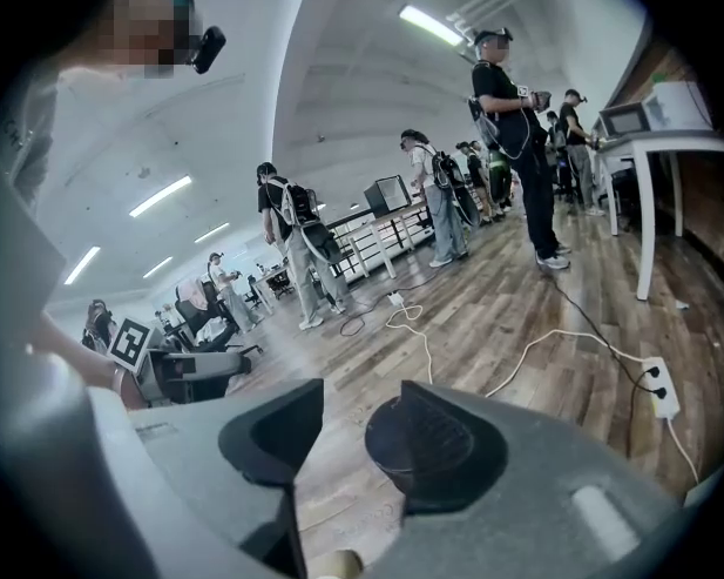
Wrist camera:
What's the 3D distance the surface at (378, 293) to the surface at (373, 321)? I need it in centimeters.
58.5 centimeters

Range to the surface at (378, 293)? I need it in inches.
77.3 inches

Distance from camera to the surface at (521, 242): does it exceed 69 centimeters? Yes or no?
Yes

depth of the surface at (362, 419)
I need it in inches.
25.6 inches

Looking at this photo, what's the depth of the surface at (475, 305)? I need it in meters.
1.012 meters

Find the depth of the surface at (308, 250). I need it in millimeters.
1719 millimeters

